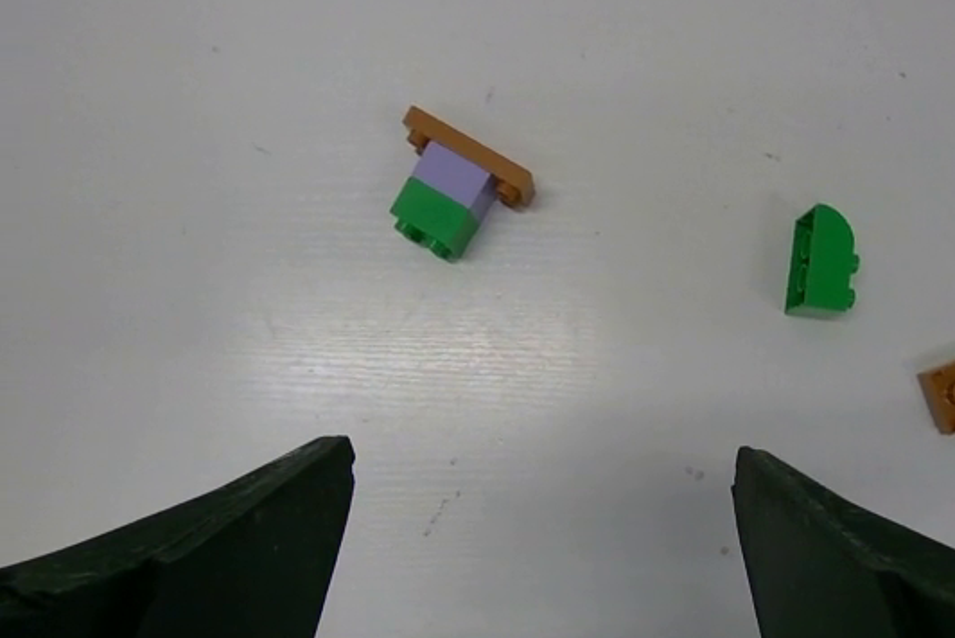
To give the purple lego at pixel (446, 171) more sideways clearance from the green lego at pixel (824, 261), which way should the purple lego at pixel (446, 171) be slid in the image, left or right? left
If the aim is to nudge the green lego at pixel (824, 261) so it ends up further from the purple lego at pixel (446, 171), should the gripper contact the green lego at pixel (824, 261) on its left or right side from the camera's perspective? left
